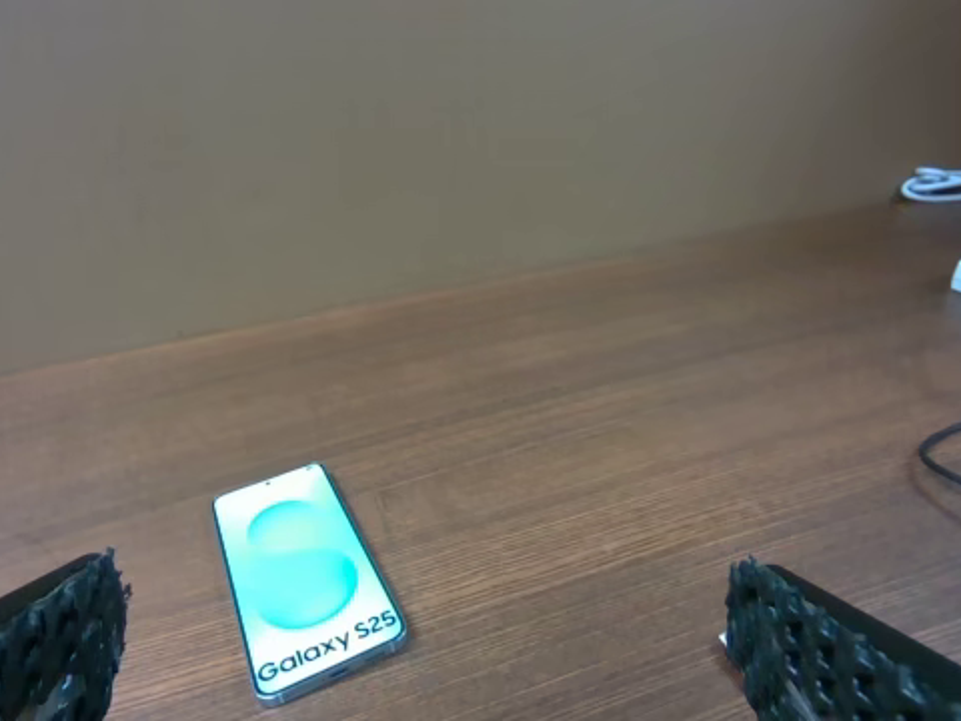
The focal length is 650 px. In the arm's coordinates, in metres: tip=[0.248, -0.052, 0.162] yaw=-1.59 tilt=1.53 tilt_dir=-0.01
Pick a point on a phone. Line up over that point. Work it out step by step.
Phone: at (321, 619)
Where the gripper would land: below the image
Error right in the image ≈ -0.070 m
Error up in the image ≈ 0.138 m
Image right, in the arm's axes = (cos(yaw), sin(yaw)) = (cos(-1.59), sin(-1.59)) = (-0.019, -1.000)
Image up, in the arm's axes = (-sin(yaw), cos(yaw)) = (1.000, -0.019)
Move = error right · image right + error up · image up = -0.070 · (-0.019, -1.000) + 0.138 · (1.000, -0.019) = (0.139, 0.067) m
New position = tip + move = (0.248, -0.052) + (0.139, 0.067) = (0.387, 0.015) m
Length of the move = √(0.139² + 0.067²) = 0.154 m
Lined up already (within 0.02 m)? 0.154 ≥ 0.02, so no
